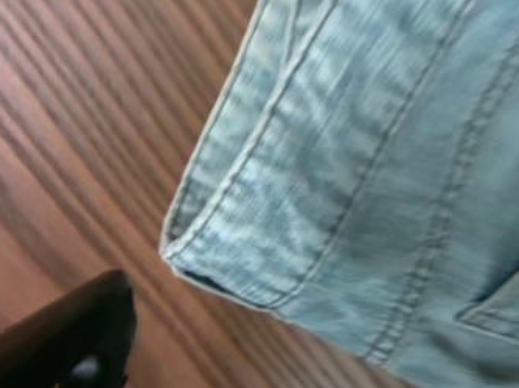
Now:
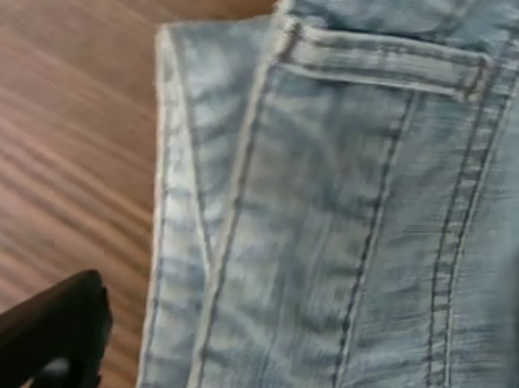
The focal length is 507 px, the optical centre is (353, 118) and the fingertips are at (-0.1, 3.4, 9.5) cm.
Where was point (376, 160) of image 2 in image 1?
[452, 5]
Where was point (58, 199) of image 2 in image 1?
out of view
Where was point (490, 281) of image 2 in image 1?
[507, 165]
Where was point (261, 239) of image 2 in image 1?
[344, 35]
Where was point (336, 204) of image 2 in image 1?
[410, 29]
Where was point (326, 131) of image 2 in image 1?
out of view
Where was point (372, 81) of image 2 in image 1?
out of view
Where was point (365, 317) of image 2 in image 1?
[402, 141]
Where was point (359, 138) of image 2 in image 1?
out of view
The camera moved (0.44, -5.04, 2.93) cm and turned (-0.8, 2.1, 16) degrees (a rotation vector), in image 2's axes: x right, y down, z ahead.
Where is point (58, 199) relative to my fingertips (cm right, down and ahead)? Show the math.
Match in image 1: out of view, so can't triangulate
Depth by eye ≈ 14.6 cm
Right of the camera = (x - centre x) * depth / focal length = (58 - 353) * 14.6 / 507 = -8.5 cm
Down from the camera = (y - centre y) * depth / focal length = (199 - 118) * 14.6 / 507 = 2.3 cm
Offset = (right, down, depth) - fingertips = (-8.5, 2.3, 14.6) - (-0.1, 3.4, 9.5) = (-8.4, -1.1, 5.1) cm
Between the fingers? no
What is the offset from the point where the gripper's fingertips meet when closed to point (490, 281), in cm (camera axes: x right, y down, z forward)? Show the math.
Match in image 1: (507, 165)
Lens distortion: small
Corrected for the turn = (507, 165) rotated by (0.8, -2.1, -16) degrees = (493, 116)
Disparity in y = 116 - 281 = -165 px
Pixels from centre = 116 - 118 = -2 px
Depth = (focal length * move down - pixels from centre * move ahead) / disparity = (507 * (-5.04) - (-2) * 2.93) / (-165) = (-2555.28 - (-5.86)) / (-165) = -2549.42 / (-165) = 15.5 cm
Right of the camera = (x - centre x) * depth / focal length = (490 - 353) * 15.5 / 507 = 4.2 cm
Down from the camera = (y - centre y) * depth / focal length = (281 - 118) * 15.5 / 507 = 5.0 cm
Offset = (right, down, depth) - fingertips = (4.2, 5.0, 15.5) - (-0.1, 3.4, 9.5) = (4.3, 1.6, 6.0) cm
Between the fingers? no
